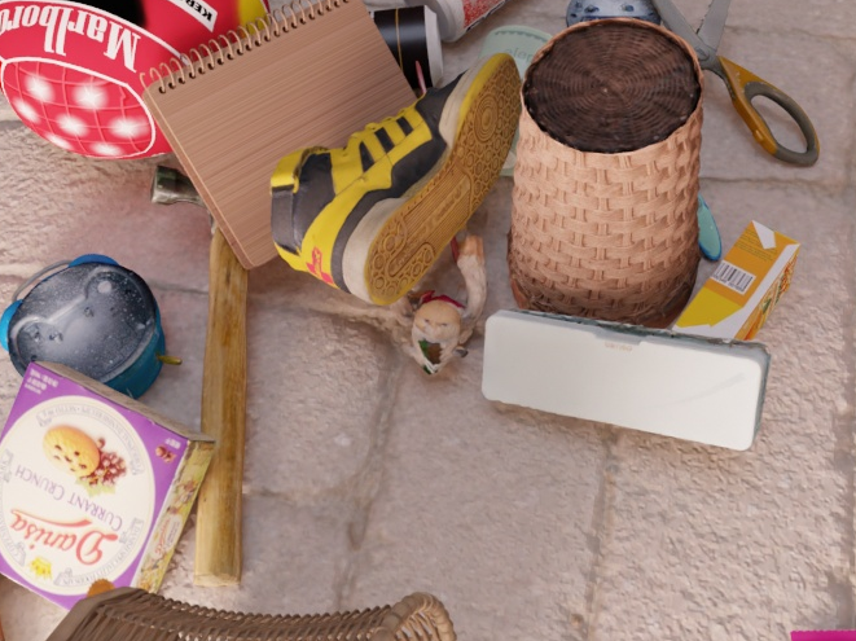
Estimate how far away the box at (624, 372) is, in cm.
83.2
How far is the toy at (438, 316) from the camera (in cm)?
89.8
